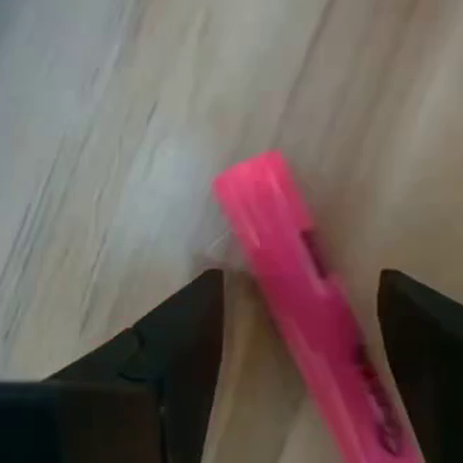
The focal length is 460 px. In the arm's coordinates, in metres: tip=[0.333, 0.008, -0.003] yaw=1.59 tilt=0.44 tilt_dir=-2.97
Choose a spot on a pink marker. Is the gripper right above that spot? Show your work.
Pink marker: at (311, 301)
Going straight down, the gripper lands at: (305, 293)
Offset right in the image ≈ 0.001 m
Offset up in the image ≈ -0.001 m
Image right, in the arm's axes = (cos(yaw), sin(yaw)) = (cos(1.59), sin(1.59)) = (-0.019, 1.000)
Image up, in the arm's axes = (-sin(yaw), cos(yaw)) = (-1.000, -0.019)
Move = offset right × image right + offset up × image up = 0.001 × (-0.019, 1.000) + (-0.001) × (-1.000, -0.019) = (0.001, 0.001) m
Target = tip + move = (0.333, 0.008) + (0.001, 0.001) = (0.334, 0.009) m
Length of the move = √(0.001² + 0.001²) = 0.001 m
Lined up (within 0.02 m)? 0.001 < 0.02, so yes
